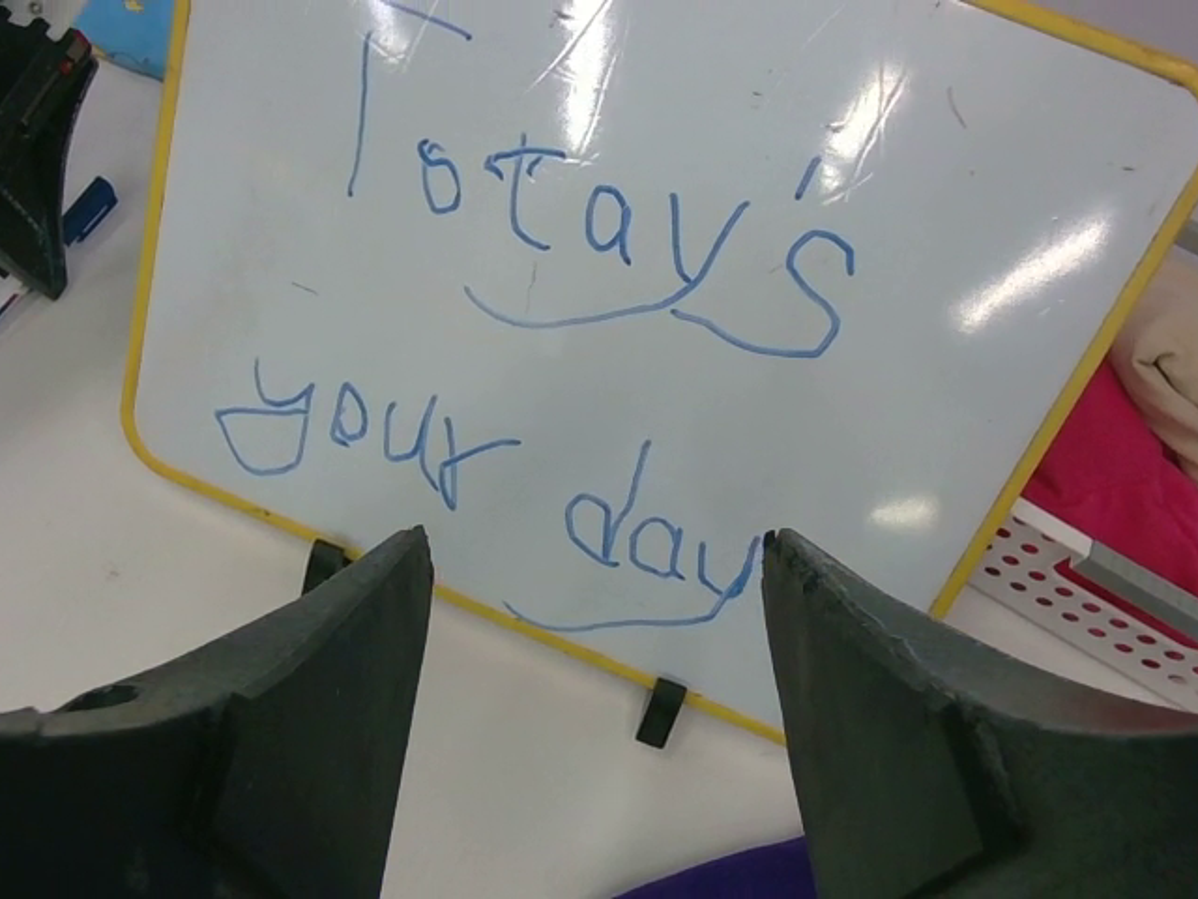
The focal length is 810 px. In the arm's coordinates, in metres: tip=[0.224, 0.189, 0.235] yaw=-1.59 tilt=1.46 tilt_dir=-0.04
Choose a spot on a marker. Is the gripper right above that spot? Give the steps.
Marker: at (92, 205)
Going straight down, the gripper lands at: (501, 780)
Offset right in the image ≈ -0.241 m
Offset up in the image ≈ 0.283 m
Image right, in the arm's axes = (cos(yaw), sin(yaw)) = (cos(-1.59), sin(-1.59)) = (-0.019, -1.000)
Image up, in the arm's axes = (-sin(yaw), cos(yaw)) = (1.000, -0.019)
Move = offset right × image right + offset up × image up = -0.241 × (-0.019, -1.000) + 0.283 × (1.000, -0.019) = (0.288, 0.236) m
New position = tip + move = (0.224, 0.189) + (0.288, 0.236) = (0.512, 0.425) m
Length of the move = √(0.288² + 0.236²) = 0.372 m
Lined up (within 0.02 m)? 0.372 ≥ 0.02, so no
